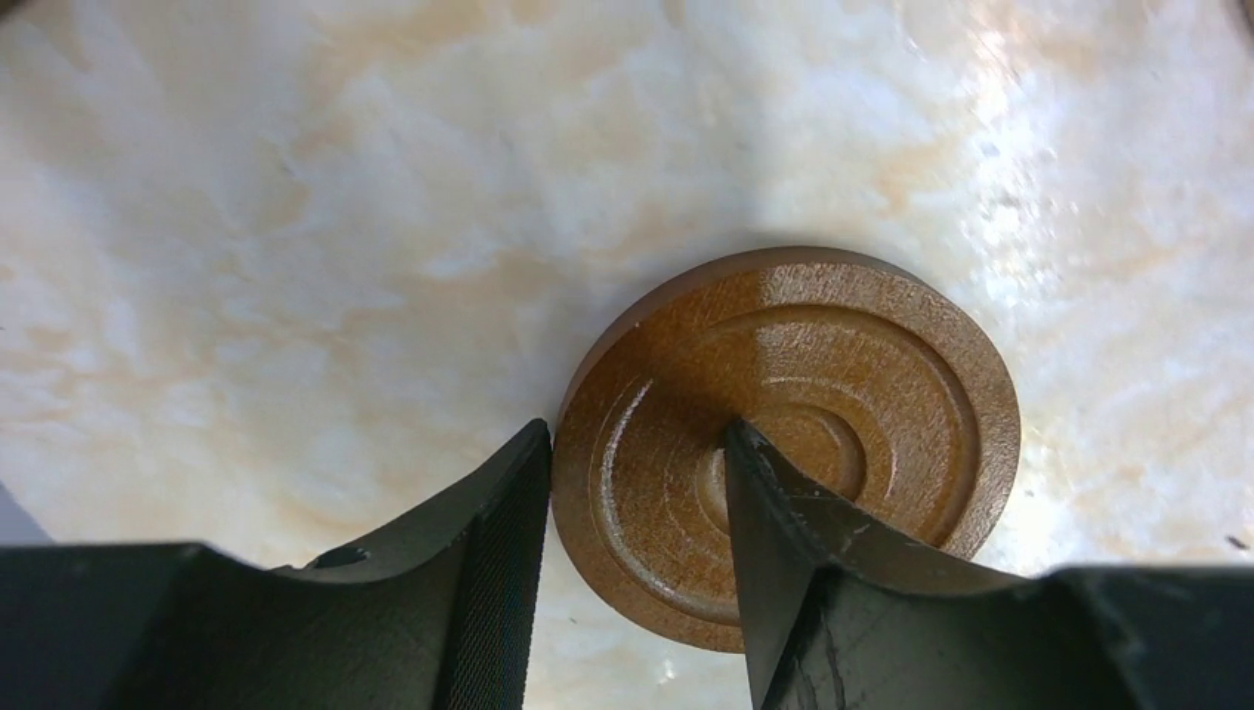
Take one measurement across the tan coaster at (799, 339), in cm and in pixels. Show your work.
Real size: about 10.5 cm
Opposite edges: (557, 525), (992, 346)
Size in the image = sqrt((992 - 557)^2 + (525 - 346)^2) = 470 px
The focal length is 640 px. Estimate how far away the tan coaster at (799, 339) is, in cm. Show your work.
Depth = focal length * real size / size in the image = 640 * 10.5 / 470 = 14.3 cm
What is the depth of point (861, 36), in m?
0.118
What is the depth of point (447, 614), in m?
0.064
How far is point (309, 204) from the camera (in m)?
0.130
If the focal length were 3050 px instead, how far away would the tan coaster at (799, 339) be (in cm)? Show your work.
Depth = focal length * real size / size in the image = 3050 * 10.5 / 470 = 68.1 cm
